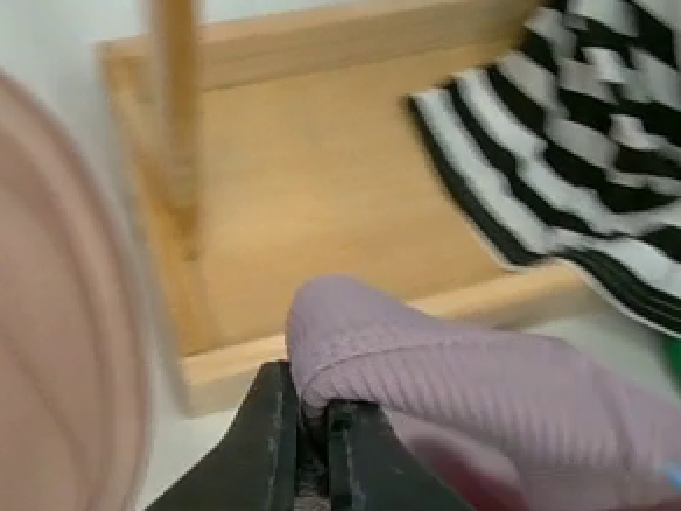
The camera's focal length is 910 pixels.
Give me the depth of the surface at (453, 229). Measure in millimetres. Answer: 590
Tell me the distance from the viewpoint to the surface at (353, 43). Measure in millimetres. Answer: 615
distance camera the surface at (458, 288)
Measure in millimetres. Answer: 564
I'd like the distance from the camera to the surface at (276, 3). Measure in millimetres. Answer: 682
